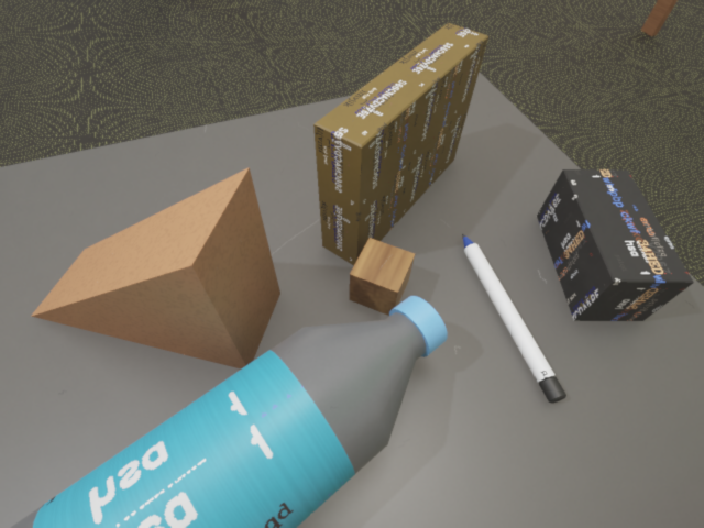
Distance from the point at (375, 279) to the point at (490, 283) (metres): 0.08m
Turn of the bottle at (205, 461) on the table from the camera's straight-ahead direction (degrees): 50°
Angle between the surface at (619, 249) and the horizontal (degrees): 0°
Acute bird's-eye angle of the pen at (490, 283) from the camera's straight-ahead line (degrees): 17°
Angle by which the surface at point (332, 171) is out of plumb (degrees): 0°
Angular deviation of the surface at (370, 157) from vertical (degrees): 0°
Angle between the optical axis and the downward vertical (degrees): 35°
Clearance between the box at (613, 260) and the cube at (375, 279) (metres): 0.10m
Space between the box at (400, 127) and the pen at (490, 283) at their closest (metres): 0.04m
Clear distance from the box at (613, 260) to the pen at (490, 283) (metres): 0.03m
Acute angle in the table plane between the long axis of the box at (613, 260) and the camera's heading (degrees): 1°
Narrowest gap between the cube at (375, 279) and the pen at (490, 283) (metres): 0.04m
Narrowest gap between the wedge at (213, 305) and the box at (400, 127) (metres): 0.05m
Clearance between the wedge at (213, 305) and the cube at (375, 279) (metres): 0.05m
